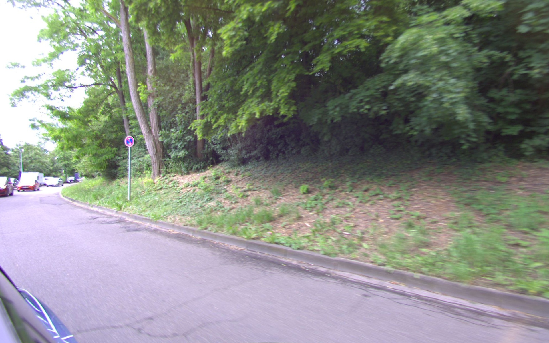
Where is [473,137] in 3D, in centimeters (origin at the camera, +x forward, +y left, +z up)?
(645, -459, 72)

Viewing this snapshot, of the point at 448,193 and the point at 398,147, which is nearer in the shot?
the point at 448,193

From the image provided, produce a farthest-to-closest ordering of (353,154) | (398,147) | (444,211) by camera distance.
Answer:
(353,154), (398,147), (444,211)

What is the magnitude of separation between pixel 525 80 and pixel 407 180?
136 inches

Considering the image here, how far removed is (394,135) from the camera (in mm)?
8593

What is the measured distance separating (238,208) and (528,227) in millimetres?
5872

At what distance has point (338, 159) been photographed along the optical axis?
9177 millimetres

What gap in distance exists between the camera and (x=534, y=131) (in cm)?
649

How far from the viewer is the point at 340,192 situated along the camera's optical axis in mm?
6903

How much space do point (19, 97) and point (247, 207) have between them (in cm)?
1716

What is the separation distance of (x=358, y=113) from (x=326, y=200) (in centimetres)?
211

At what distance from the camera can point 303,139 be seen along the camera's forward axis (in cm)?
1127

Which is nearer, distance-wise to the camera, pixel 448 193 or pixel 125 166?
pixel 448 193

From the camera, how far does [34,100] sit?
1679 centimetres

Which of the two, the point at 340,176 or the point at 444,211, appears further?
the point at 340,176

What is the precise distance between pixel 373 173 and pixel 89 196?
13493 millimetres

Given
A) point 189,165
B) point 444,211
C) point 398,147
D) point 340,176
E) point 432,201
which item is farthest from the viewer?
point 189,165

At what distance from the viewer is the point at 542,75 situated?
578 cm

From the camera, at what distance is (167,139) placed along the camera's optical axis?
48.0 ft

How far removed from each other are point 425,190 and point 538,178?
1.86 meters

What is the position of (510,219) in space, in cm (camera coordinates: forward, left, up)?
(438, -369, -73)

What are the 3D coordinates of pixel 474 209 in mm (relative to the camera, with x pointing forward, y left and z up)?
(4578, -3277, -606)

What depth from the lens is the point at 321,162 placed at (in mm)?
9427
